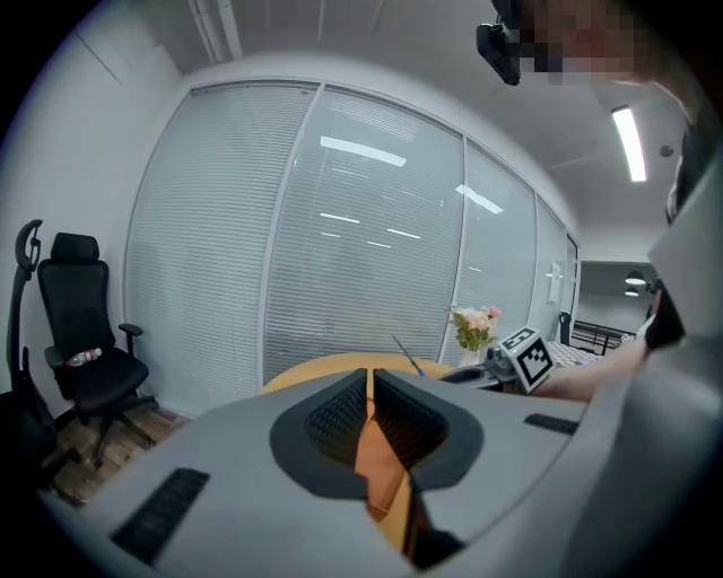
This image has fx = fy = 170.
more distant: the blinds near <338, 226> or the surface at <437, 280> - The surface at <437, 280>
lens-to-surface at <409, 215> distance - 919 millimetres
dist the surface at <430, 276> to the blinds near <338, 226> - 605 millimetres
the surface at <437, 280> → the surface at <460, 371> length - 807 millimetres
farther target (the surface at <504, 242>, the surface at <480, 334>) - The surface at <504, 242>
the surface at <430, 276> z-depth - 982 millimetres
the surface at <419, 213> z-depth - 931 millimetres
